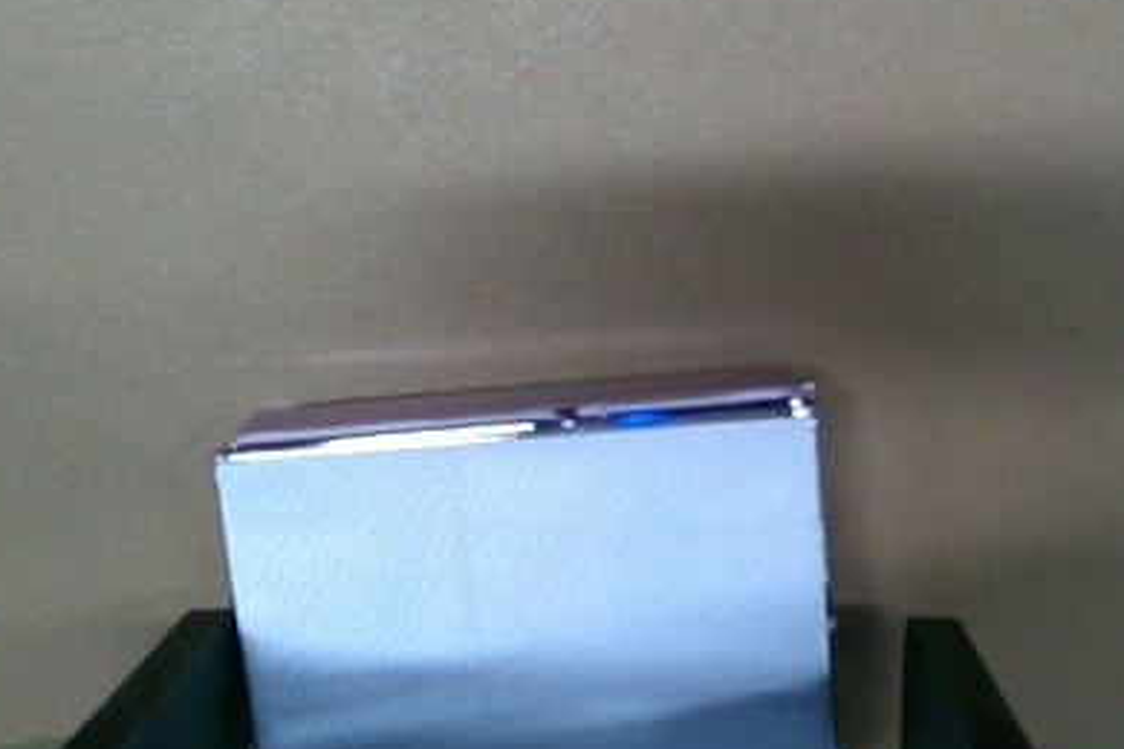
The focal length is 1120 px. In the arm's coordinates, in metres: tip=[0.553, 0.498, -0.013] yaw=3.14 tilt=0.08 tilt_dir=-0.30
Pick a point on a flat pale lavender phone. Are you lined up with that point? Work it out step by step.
Flat pale lavender phone: at (530, 652)
Going straight down, the gripper lands at: (586, 646)
Offset right in the picture ≈ -0.003 m
Offset up in the picture ≈ 0.013 m
Picture right, in the arm's axes = (cos(yaw), sin(yaw)) = (cos(3.14), sin(3.14)) = (-1.000, 0.002)
Picture up, in the arm's axes = (-sin(yaw), cos(yaw)) = (-0.002, -1.000)
Move = offset right * picture right + offset up * picture up = -0.003 * (-1.000, 0.002) + 0.013 * (-0.002, -1.000) = (0.003, -0.013) m
Goal = tip + move = (0.553, 0.498) + (0.003, -0.013) = (0.556, 0.485) m
Distance to move = sqrt(0.003^2 + (-0.013)^2) = 0.013 m
Lined up (within 0.02 m)? 0.013 < 0.02, so yes
